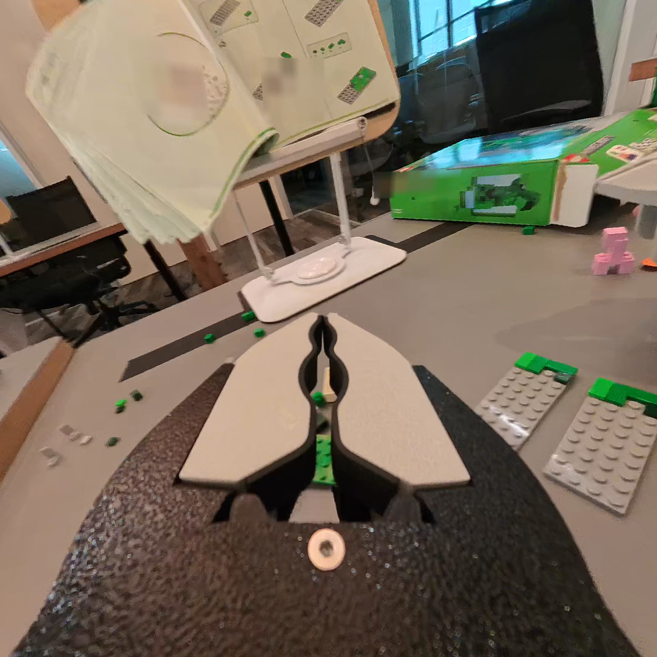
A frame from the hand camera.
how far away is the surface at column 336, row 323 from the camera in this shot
11.8 cm
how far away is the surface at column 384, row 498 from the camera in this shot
6.7 cm
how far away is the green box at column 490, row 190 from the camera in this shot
41.7 cm
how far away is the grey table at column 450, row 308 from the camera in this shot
30.9 cm
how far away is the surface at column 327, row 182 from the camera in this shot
376.4 cm
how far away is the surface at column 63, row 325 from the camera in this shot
283.2 cm
